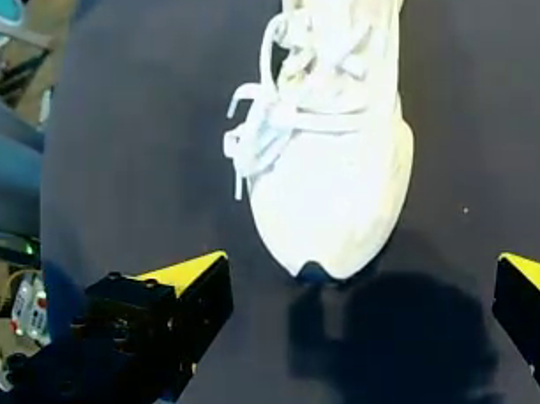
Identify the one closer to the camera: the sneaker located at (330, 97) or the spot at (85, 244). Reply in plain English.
The sneaker located at (330, 97) is closer.
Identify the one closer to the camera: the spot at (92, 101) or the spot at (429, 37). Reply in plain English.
The spot at (429, 37) is closer.
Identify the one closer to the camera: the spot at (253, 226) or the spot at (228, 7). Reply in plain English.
The spot at (253, 226) is closer.
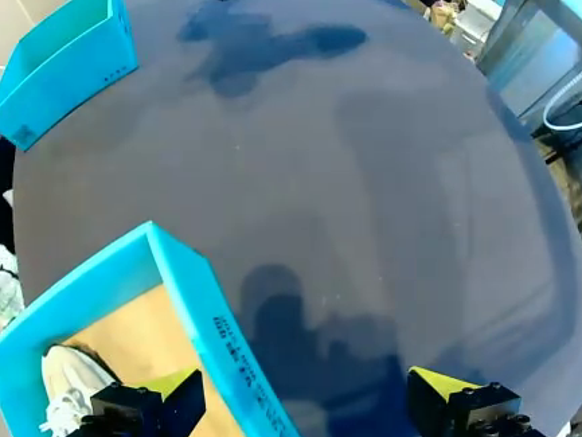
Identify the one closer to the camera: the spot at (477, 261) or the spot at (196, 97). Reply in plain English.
The spot at (477, 261) is closer.
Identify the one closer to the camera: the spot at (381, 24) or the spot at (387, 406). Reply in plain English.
The spot at (387, 406) is closer.
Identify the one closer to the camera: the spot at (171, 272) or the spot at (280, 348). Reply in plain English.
The spot at (171, 272) is closer.
